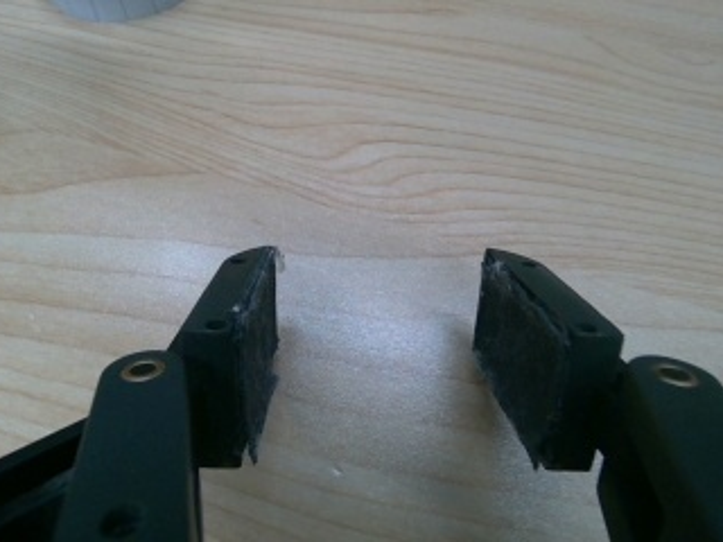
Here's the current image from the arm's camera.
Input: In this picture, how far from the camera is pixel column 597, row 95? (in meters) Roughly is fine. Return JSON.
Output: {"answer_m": 0.16}
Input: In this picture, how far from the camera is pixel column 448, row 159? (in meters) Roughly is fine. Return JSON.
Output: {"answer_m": 0.14}
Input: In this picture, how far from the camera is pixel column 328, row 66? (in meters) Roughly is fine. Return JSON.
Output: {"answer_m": 0.16}
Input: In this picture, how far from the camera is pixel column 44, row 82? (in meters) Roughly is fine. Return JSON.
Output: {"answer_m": 0.15}
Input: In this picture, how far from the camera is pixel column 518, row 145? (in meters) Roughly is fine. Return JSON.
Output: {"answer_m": 0.14}
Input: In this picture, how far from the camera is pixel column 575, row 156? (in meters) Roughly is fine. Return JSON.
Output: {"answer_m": 0.14}
